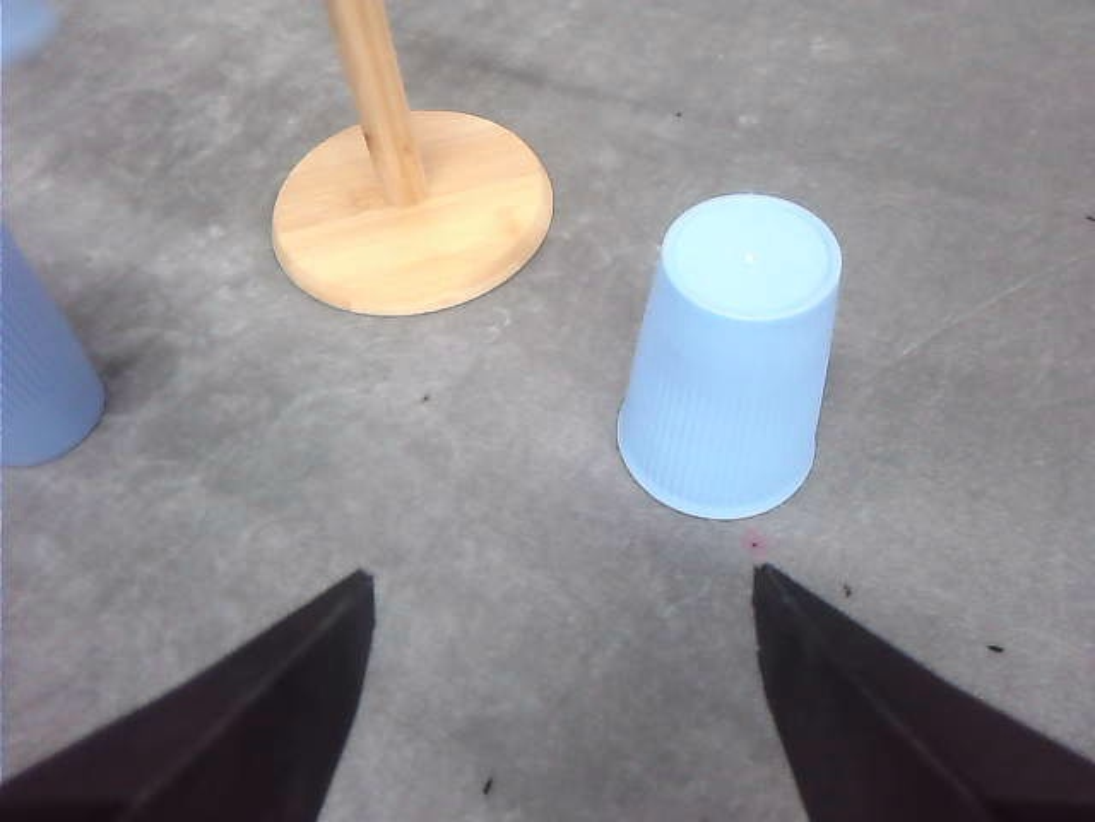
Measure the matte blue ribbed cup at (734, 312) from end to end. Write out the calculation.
Real size ≈ 12.5 cm
Endpoints: (704, 515), (753, 194)
Apparent size = √((753 − 704)² + (515 − 194)²) = 325 px
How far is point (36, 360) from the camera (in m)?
0.318
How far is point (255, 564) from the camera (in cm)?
31.2
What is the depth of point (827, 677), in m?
0.096
